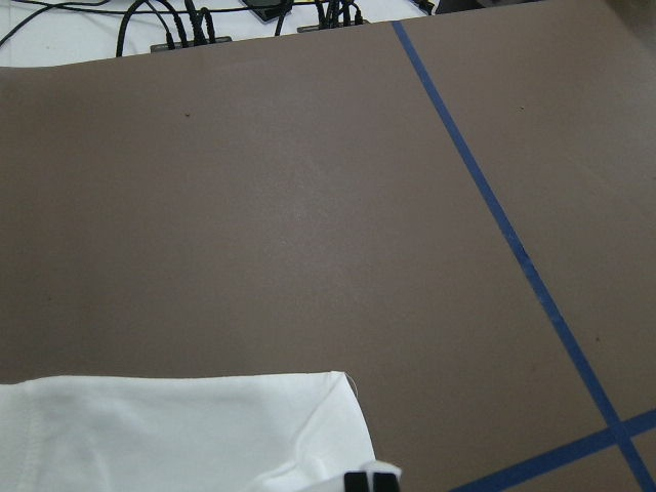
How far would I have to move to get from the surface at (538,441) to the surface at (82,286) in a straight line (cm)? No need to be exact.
roughly 31 cm
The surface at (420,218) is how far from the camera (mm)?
roughly 361 mm
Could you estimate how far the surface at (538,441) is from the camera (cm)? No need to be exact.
roughly 29 cm
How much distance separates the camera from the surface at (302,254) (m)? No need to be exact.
roughly 0.34 m
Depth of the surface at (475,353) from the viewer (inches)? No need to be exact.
roughly 12 in
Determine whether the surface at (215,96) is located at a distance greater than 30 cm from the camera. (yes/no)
yes
